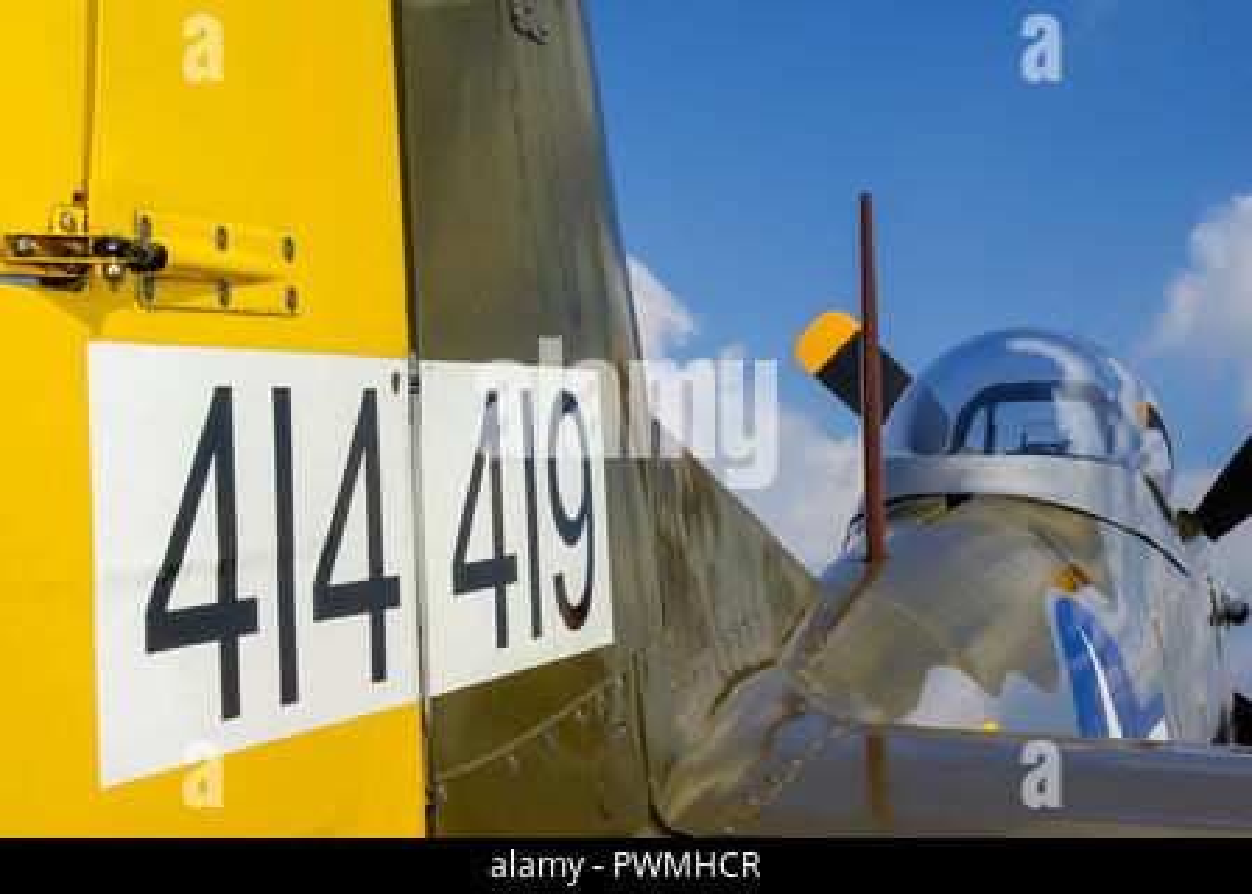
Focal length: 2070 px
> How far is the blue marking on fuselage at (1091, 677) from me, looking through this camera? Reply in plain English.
15.9 ft from the camera.
